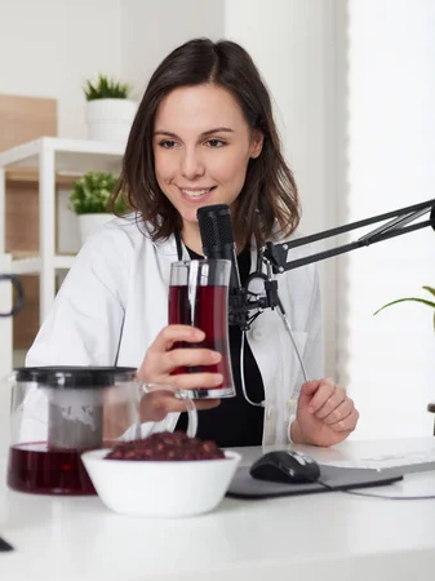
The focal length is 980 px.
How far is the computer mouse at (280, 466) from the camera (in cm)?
110.5
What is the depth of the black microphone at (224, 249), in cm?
126.5
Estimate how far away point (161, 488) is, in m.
0.917
